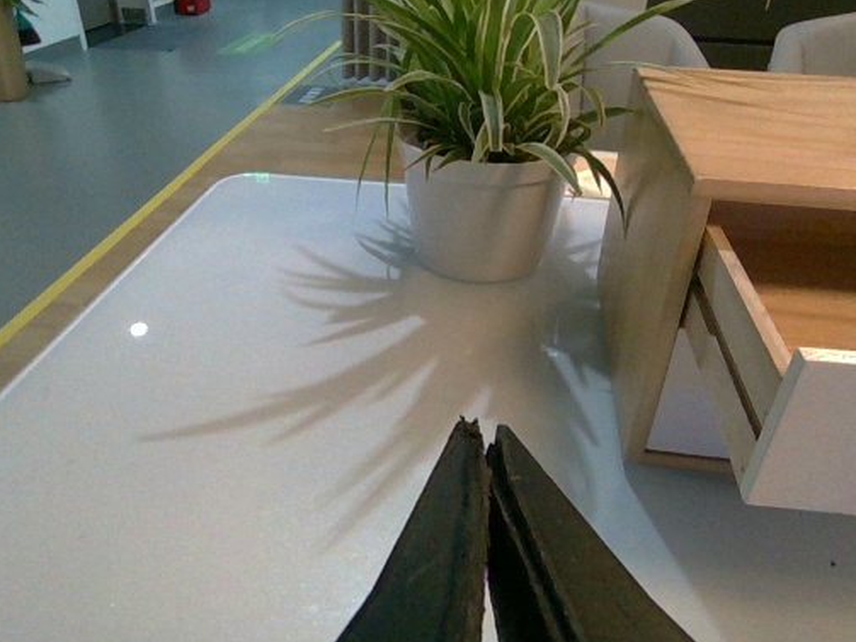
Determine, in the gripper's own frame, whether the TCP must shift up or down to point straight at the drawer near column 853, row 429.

Down.

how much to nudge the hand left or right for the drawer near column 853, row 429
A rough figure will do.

Right 156 mm.

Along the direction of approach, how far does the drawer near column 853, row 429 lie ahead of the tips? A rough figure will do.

Approximately 120 mm.

